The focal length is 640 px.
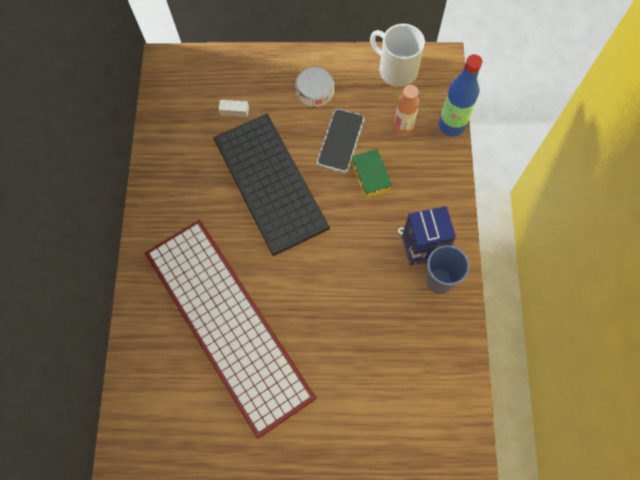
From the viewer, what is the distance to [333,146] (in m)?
1.37

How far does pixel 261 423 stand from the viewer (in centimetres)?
117.2

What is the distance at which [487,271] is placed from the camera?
2.18 metres

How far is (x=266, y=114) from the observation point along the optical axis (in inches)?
54.87

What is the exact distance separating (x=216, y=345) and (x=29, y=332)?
0.38 m

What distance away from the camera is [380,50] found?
1.43m

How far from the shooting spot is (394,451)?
1.17 meters

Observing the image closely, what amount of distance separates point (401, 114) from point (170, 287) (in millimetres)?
586

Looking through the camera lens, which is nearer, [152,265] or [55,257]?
[55,257]

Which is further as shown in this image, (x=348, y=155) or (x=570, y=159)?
(x=570, y=159)

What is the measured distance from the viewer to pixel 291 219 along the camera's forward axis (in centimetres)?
130.6

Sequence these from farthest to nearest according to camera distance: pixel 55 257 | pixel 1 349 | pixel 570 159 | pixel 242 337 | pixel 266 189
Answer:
pixel 570 159, pixel 266 189, pixel 242 337, pixel 55 257, pixel 1 349

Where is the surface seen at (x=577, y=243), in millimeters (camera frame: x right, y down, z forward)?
(666, 9, 1652)

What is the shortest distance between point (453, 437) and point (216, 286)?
53.3 cm

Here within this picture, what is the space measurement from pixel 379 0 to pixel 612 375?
3.666ft

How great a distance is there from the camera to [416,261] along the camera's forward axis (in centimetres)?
126.7

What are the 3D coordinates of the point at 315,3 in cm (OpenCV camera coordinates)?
(-1.2, -64.7, 174.9)
